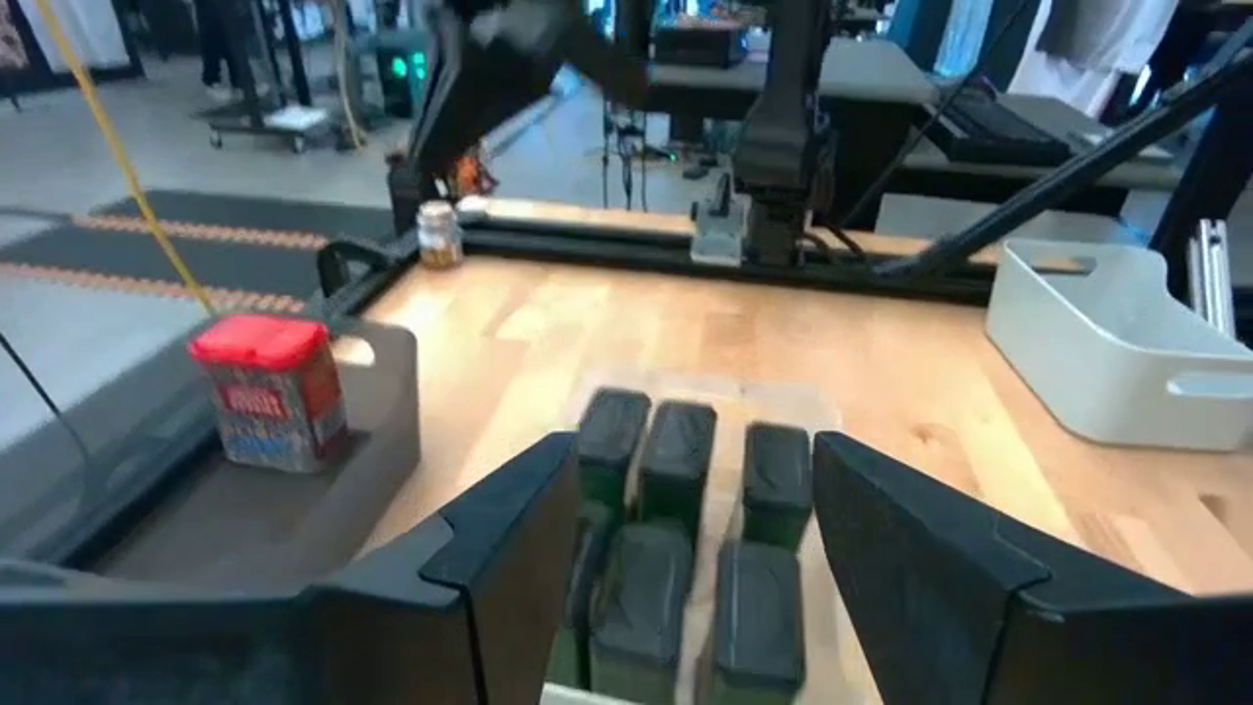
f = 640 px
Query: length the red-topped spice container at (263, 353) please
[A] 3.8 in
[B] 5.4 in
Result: [A] 3.8 in
